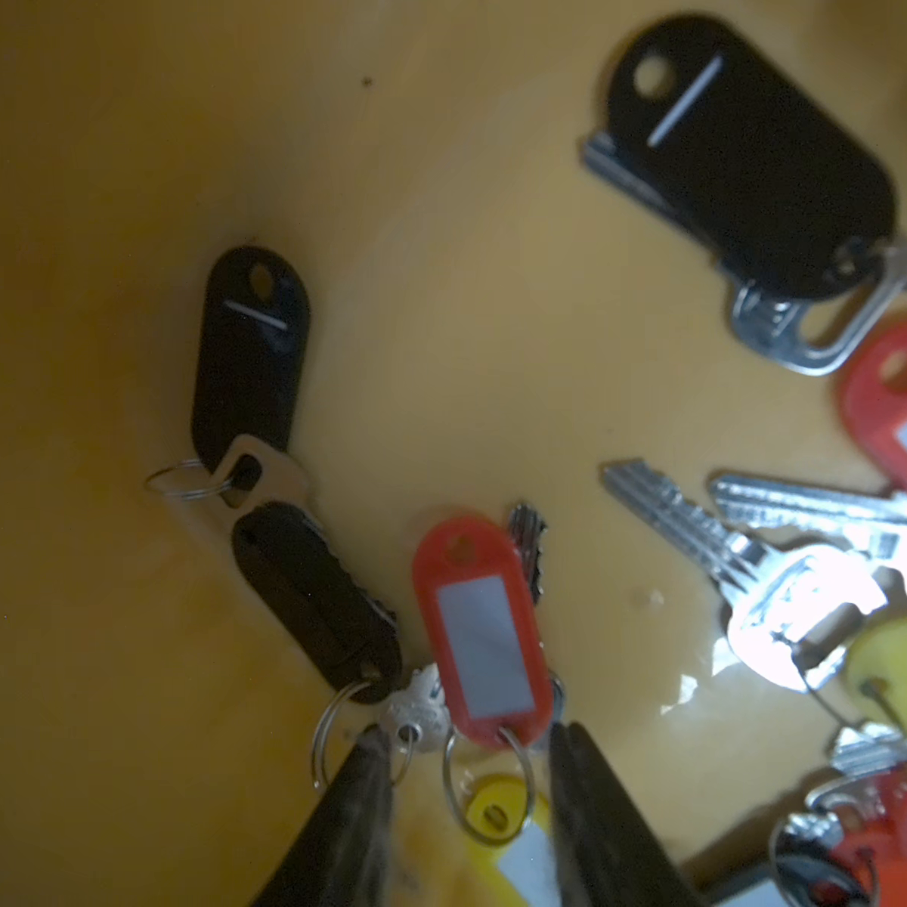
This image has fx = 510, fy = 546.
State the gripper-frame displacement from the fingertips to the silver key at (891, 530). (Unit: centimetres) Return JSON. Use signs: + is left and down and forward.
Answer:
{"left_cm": -7.3, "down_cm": -3.8, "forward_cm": 1.1}
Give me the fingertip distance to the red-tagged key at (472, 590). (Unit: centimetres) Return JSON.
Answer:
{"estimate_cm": 2.6}
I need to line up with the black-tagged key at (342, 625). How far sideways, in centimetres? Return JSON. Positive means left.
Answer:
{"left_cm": 2.7}
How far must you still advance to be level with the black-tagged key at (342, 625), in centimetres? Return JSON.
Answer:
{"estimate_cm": 1.8}
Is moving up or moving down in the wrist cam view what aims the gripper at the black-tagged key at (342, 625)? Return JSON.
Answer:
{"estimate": "up"}
